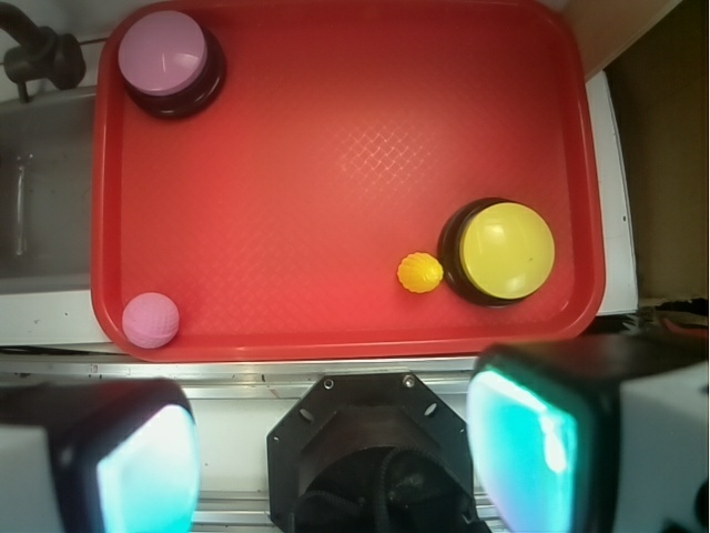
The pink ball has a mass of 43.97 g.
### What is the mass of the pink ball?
43.97 g

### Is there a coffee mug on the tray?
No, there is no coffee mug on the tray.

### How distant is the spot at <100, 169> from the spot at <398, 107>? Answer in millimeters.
256

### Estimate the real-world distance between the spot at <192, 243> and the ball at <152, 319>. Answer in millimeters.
68

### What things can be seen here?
Red tray, two round buttons, pink ball, small yellow ridged object, sink, faucet, gripper

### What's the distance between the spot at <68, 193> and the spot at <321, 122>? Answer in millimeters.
234

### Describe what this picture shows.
A robot gripper's camera looks down at a red tray holding a pink button, a yellow button, a pink ball and a small ridged yellow object, with a sink and faucet to the left.

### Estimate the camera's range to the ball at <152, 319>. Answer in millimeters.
271

